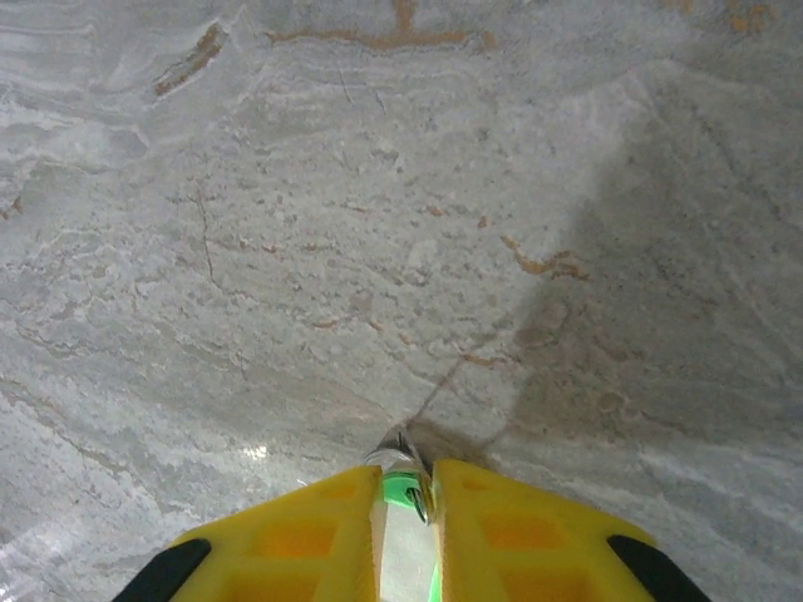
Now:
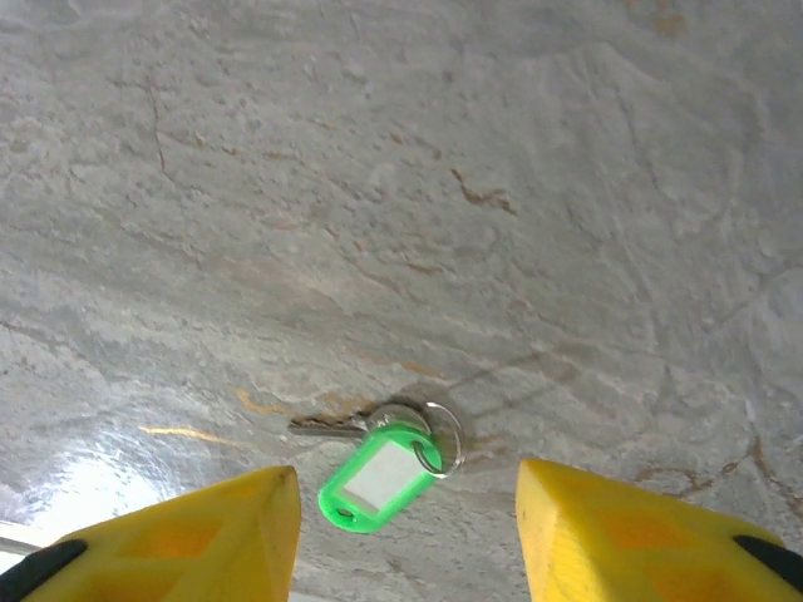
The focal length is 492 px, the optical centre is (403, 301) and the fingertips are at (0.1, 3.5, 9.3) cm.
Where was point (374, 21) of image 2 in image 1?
[399, 94]
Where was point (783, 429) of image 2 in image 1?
out of view
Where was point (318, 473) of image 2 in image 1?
out of view
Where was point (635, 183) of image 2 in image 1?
[747, 218]
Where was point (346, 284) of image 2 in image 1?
[395, 386]
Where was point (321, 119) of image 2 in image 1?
[355, 203]
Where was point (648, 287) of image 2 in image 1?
[800, 362]
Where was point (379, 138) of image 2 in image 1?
[416, 213]
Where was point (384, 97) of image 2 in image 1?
[417, 168]
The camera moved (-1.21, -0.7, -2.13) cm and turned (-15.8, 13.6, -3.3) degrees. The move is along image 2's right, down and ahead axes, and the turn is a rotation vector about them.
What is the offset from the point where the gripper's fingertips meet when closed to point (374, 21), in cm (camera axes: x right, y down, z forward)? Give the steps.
In image 1: (399, 94)
Lens distortion: small
Corrected for the turn = (399, 94) rotated by (15.8, -13.6, 3.3) degrees = (286, -106)
Disparity in y = -106 − 21 = -127 px
Pixels from centre = -106 − 301 = -407 px
Depth = (focal length × move down − pixels from centre × move ahead) / disparity = (492 × (-0.7) − (-407) × (-2.13)) / (-127) = (-344.4 − 866.91) / (-127) = -1211.31 / (-127) = 9.5 cm
Right of the camera = (x − centre x) × depth / focal length = (374 − 403) × 9.5 / 492 = -0.6 cm
Down from the camera = (y − centre y) × depth / focal length = (21 − 301) × 9.5 / 492 = -5.4 cm
Offset = (right, down, depth) − fingertips = (-0.6, -5.4, 9.5) − (0.1, 3.5, 9.3) = (-0.7, -8.9, 0.2) cm
Between the fingers? no
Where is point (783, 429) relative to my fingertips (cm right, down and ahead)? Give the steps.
In image 1: out of view, so can't triangulate
Depth ≈ 11.4 cm
Right of the camera = (x − centre x) × depth / focal length = (783 − 403) × 11.4 / 492 = 8.8 cm
Down from the camera = (y − centre y) × depth / focal length = (429 − 301) × 11.4 / 492 = 3.0 cm
Offset = (right, down, depth) − fingertips = (8.8, 3.0, 11.4) − (0.1, 3.5, 9.3) = (8.7, -0.5, 2.1) cm
Between the fingers? no
